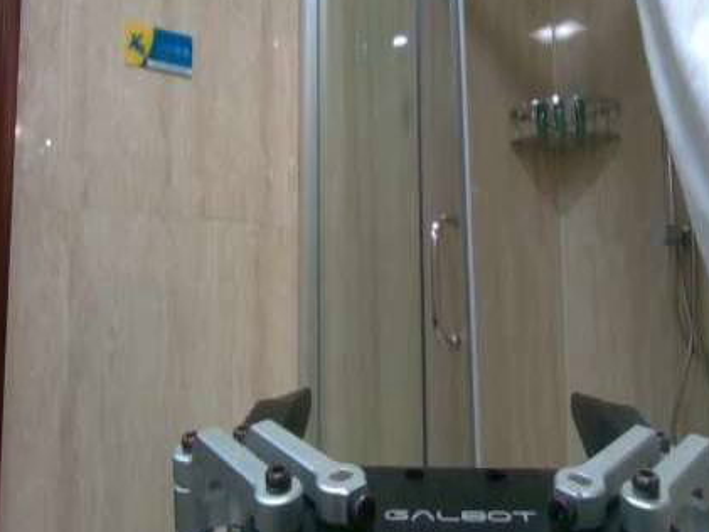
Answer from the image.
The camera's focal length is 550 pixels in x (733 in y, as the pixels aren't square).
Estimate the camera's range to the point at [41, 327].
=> I'd estimate 96.1 centimeters.
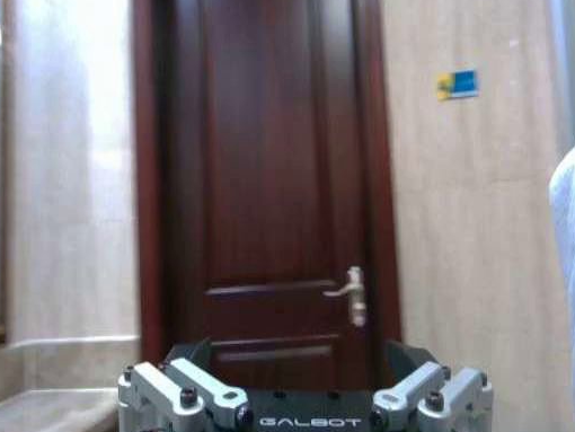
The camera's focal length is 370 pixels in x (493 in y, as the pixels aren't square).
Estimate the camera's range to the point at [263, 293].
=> I'd estimate 123.3 centimeters.
